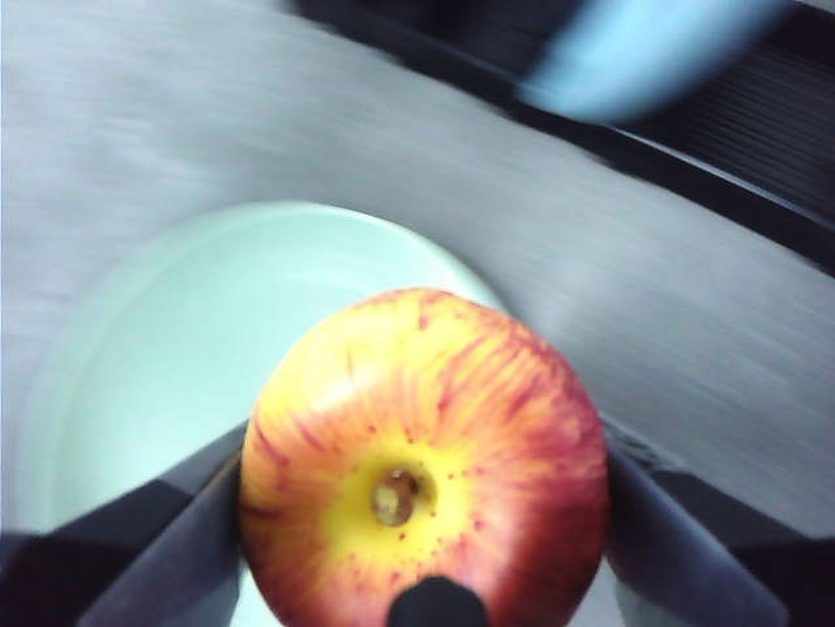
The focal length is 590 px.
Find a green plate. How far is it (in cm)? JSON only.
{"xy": [183, 353], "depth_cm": 27.5}
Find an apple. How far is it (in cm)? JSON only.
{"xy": [424, 457], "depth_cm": 9.0}
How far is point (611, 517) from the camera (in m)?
0.110
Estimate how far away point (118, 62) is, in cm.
35.0
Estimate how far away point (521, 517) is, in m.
0.088
